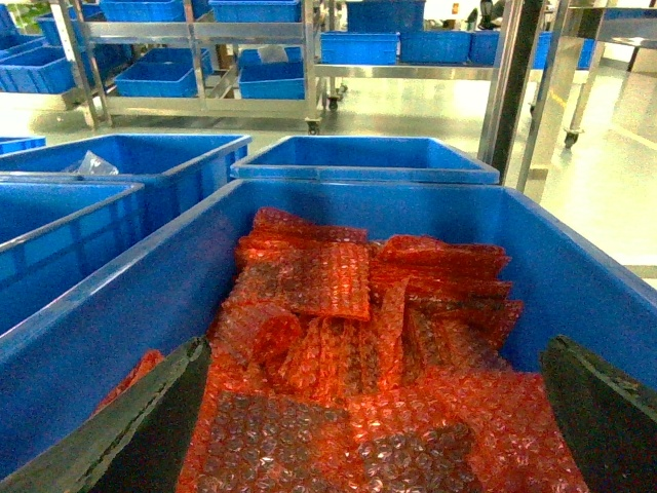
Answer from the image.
How far ahead, along the approach direction, is the red packets at (359, 340) from the gripper fingers, in millimeters? Format: JSON
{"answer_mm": 197}
